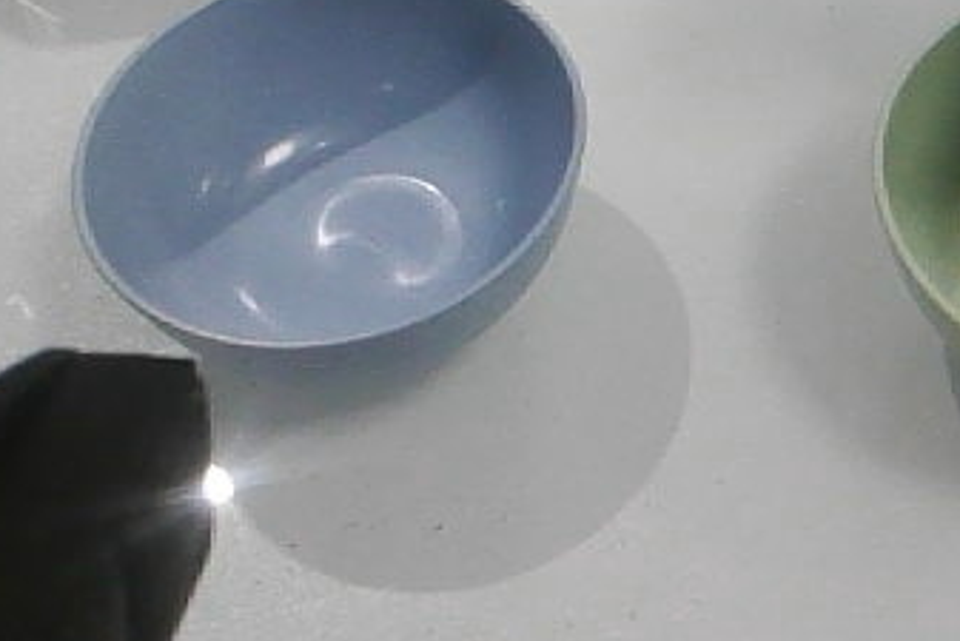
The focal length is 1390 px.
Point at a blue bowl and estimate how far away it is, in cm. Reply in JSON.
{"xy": [329, 158], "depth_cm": 42.9}
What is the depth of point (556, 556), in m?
0.355
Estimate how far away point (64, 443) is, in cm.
9.5
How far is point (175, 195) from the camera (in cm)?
40.3
